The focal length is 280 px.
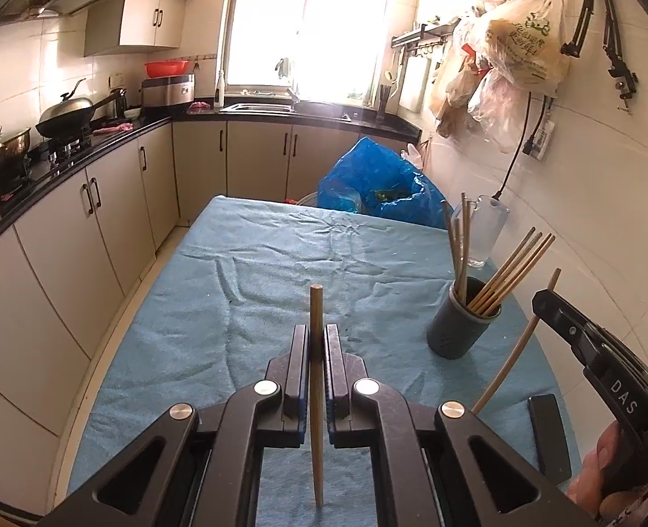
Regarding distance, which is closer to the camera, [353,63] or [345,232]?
[345,232]

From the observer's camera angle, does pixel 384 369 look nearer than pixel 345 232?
Yes

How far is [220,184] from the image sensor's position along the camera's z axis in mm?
1547

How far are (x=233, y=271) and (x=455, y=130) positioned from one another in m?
1.063

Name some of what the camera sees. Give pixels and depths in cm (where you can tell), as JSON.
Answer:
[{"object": "dark grey cup", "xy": [462, 327], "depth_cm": 32.3}, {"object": "wooden chopstick", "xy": [317, 410]}, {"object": "blue cloth", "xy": [274, 285], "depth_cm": 42.7}, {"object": "stove counter", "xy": [73, 150]}, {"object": "blue plastic bag", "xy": [377, 186], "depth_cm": 89.9}]

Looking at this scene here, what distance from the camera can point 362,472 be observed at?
0.226 m

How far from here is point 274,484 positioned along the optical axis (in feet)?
0.667

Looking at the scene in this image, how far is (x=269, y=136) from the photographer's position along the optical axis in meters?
1.377

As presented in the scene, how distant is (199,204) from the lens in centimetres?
163.0

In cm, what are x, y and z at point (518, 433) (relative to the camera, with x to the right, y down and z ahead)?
(27.7, 24.0, 26.0)

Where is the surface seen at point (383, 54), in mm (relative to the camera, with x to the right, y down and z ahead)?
(431, -1460, 1491)

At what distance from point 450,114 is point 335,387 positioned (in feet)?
3.848

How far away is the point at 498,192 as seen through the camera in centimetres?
69.1

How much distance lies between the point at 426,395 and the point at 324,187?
640mm

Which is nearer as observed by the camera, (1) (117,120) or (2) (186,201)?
(1) (117,120)

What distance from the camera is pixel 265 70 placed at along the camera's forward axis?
5.418 ft

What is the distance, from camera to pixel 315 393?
0.384 ft

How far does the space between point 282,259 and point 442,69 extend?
3.726 ft
